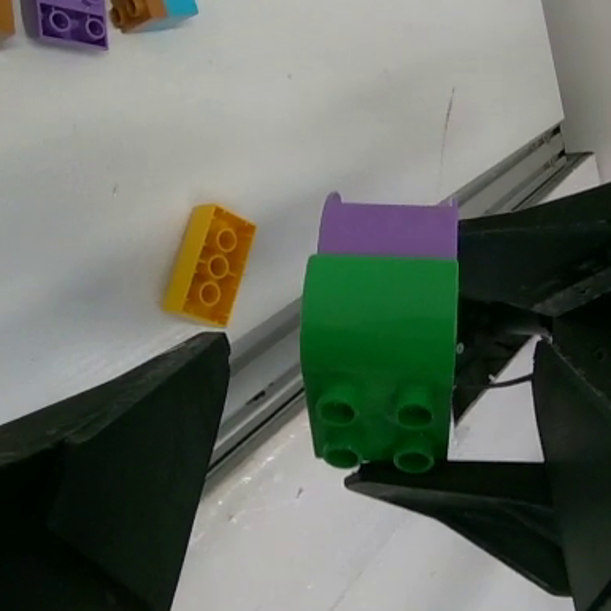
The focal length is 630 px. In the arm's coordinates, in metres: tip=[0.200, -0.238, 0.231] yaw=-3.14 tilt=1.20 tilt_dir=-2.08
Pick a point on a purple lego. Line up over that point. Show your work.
Purple lego: pixel (354, 229)
Going straight down, the gripper lands at: (19, 333)
Error right in the picture ≈ -0.008 m, ignoring height (the point only appears right of the landing spot because of the viewpoint)
Error up in the picture ≈ 0.029 m
Picture right, in the arm's axes = (cos(yaw), sin(yaw)) = (cos(-3.14), sin(-3.14)) = (-1.000, -0.002)
Picture up, in the arm's axes = (-sin(yaw), cos(yaw)) = (0.002, -1.000)
Move = error right * picture right + error up * picture up = -0.008 * (-1.000, -0.002) + 0.029 * (0.002, -1.000) = (0.008, -0.029) m
New position = tip + move = (0.200, -0.238) + (0.008, -0.029) = (0.208, -0.267) m
Length of the move = sqrt(0.008^2 + (-0.029)^2) = 0.030 m
Already lined up (within 0.02 m)? 0.030 >= 0.02, so no
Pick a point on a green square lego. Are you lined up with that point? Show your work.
Green square lego: pixel (378, 338)
Going straight down, the gripper lands at: (19, 333)
Error right in the picture ≈ -0.014 m, ignoring height (the point only appears right of the landing spot because of the viewpoint)
Error up in the picture ≈ 0.004 m
Picture right, in the arm's axes = (cos(yaw), sin(yaw)) = (cos(-3.14), sin(-3.14)) = (-1.000, -0.002)
Picture up, in the arm's axes = (-sin(yaw), cos(yaw)) = (0.002, -1.000)
Move = error right * picture right + error up * picture up = -0.014 * (-1.000, -0.002) + 0.004 * (0.002, -1.000) = (0.014, -0.004) m
New position = tip + move = (0.200, -0.238) + (0.014, -0.004) = (0.214, -0.242) m
Length of the move = sqrt(0.014^2 + (-0.004)^2) = 0.015 m
Lined up (within 0.02 m)? 0.015 < 0.02, so yes
